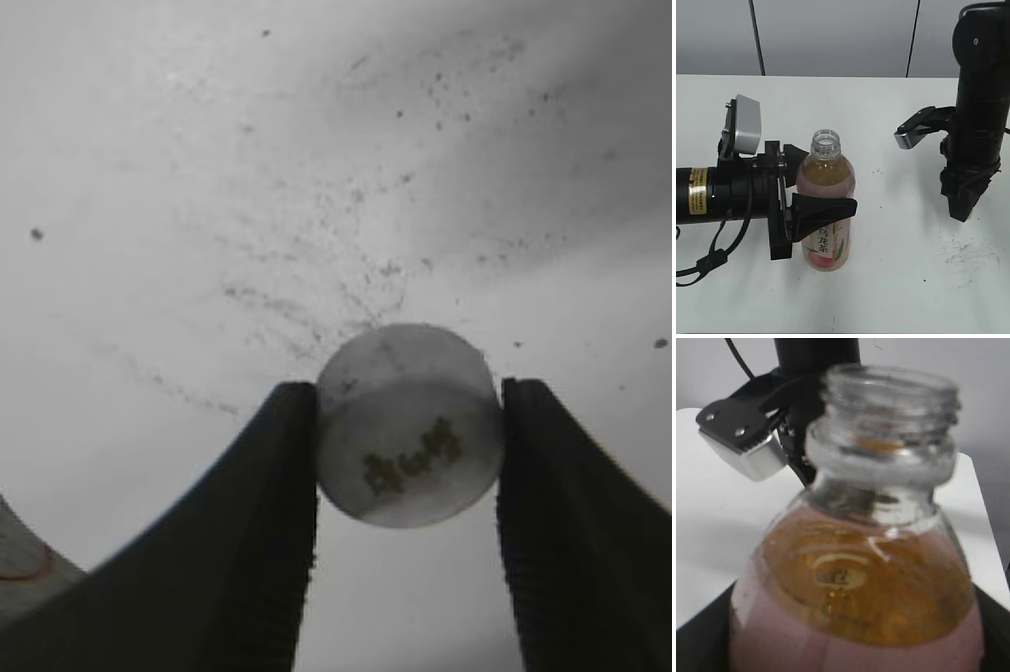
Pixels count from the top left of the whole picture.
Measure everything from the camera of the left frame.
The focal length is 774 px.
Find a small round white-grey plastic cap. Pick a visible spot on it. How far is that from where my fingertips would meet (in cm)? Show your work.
Where the fingertips would meet: pixel (412, 441), depth ≈ 12.1 cm
Small round white-grey plastic cap: pixel (412, 445), depth ≈ 11.4 cm
Ahead = object depth - fingertip depth = 11.4 - 12.1 = -0.7 cm
Right of the fingertips ≈ 0.0 cm
Down from the fingertips ≈ -0.1 cm
Straight-line distance = √(ahead² + right² + down²) = √((-0.7)² + 0.0² + (-0.1)²) = 0.7 cm
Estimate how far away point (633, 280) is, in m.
0.16
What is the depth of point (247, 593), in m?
0.07
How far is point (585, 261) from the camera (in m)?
0.16
